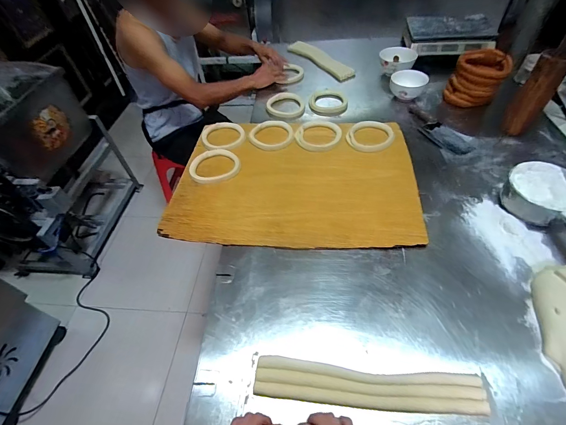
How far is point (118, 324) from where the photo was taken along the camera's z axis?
1.487 meters

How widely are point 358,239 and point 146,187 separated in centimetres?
188.4

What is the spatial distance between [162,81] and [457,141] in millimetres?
1142

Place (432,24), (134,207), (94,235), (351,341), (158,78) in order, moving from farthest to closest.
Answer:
1. (134,207)
2. (94,235)
3. (432,24)
4. (158,78)
5. (351,341)

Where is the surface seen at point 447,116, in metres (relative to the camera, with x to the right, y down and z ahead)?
(0.610, -0.355, 1.086)

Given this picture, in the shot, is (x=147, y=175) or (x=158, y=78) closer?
(x=158, y=78)

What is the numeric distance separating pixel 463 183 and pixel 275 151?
0.579 metres

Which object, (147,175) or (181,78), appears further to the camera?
(147,175)

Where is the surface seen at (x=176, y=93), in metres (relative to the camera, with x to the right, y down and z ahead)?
(-0.459, -0.513, 1.263)

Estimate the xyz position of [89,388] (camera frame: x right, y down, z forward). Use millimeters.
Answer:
(-888, 809, 1350)

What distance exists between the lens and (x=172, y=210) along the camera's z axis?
32.41 inches

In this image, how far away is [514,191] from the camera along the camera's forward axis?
28.95 inches

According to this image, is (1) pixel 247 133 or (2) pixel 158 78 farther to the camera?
(2) pixel 158 78

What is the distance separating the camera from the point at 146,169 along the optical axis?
2181mm

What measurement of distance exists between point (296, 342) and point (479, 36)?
5.038 feet

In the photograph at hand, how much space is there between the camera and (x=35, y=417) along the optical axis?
1.272 meters

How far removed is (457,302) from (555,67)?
2.339 ft

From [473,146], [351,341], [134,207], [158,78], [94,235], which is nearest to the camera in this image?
[351,341]

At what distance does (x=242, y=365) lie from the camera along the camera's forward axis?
579 millimetres

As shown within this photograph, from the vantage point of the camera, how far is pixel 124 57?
47.71 inches

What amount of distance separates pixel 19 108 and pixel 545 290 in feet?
6.606

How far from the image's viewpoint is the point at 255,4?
2.293 m

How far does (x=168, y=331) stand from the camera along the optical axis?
4.692 ft
